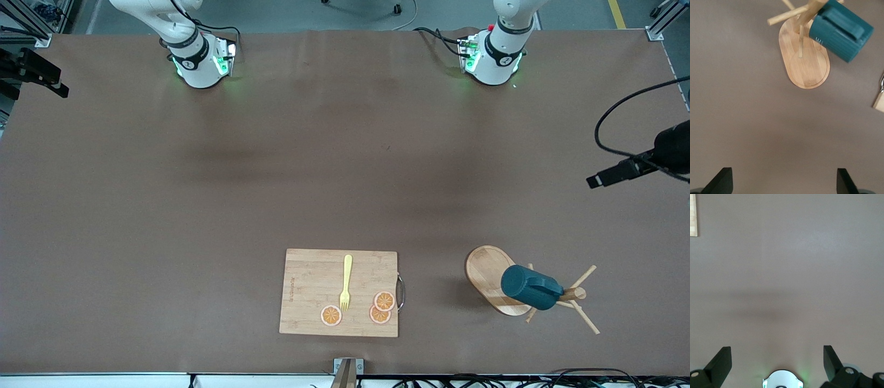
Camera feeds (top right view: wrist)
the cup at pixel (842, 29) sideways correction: 9 centimeters to the right
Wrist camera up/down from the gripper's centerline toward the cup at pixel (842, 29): up
